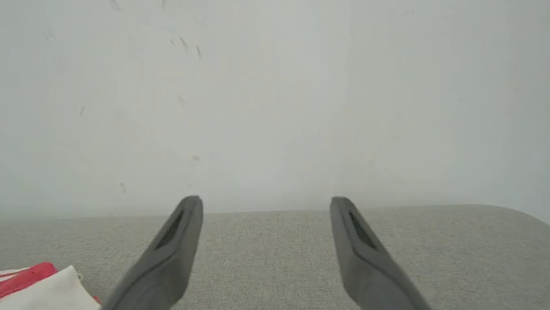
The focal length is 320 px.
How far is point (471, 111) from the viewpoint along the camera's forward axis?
0.45m

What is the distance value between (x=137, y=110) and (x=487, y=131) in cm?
50.1

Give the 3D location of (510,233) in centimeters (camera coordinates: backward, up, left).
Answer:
(-35.7, -8.9, -26.5)

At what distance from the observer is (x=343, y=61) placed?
16.78 inches

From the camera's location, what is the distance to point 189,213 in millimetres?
95

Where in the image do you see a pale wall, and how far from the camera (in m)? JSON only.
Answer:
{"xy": [270, 61], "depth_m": 0.426}

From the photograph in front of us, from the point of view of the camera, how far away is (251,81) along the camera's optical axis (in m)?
0.44

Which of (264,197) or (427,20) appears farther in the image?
(264,197)

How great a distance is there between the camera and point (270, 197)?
20.28 inches

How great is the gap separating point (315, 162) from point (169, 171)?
0.740 feet

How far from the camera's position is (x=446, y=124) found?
0.46 meters

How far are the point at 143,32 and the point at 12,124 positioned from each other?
0.824 ft

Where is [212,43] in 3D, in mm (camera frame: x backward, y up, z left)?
(-415, 143, 81)

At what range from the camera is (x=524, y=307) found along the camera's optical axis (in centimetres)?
25.3

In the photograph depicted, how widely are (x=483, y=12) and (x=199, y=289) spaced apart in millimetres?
455

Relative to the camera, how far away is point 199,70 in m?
0.43

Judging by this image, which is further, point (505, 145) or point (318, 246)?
point (505, 145)

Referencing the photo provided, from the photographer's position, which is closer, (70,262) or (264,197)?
(70,262)
